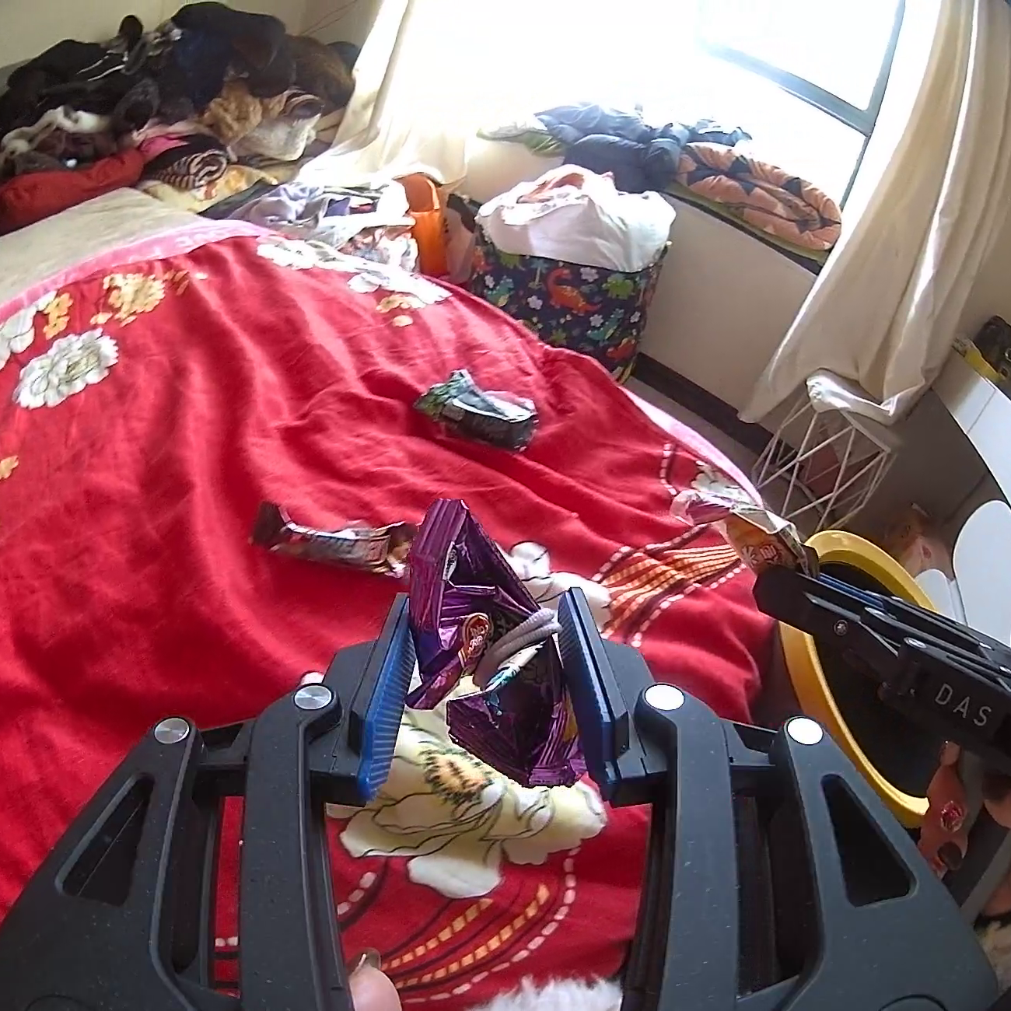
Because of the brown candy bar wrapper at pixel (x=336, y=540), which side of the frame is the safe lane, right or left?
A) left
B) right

B)

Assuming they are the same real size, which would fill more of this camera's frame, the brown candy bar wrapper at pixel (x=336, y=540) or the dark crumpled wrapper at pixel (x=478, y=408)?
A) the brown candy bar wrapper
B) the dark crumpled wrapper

A)

